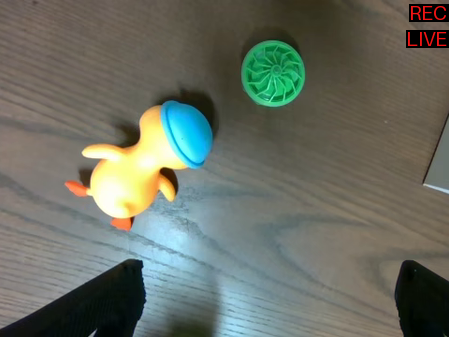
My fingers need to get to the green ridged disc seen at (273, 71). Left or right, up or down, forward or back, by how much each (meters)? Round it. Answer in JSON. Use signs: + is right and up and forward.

{"right_m": 0.01, "up_m": 0.04, "forward_m": 0.18}

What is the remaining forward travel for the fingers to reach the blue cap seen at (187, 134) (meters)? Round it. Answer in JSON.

{"value_m": 0.13}

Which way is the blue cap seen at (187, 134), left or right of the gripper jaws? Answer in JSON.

{"value": "left"}

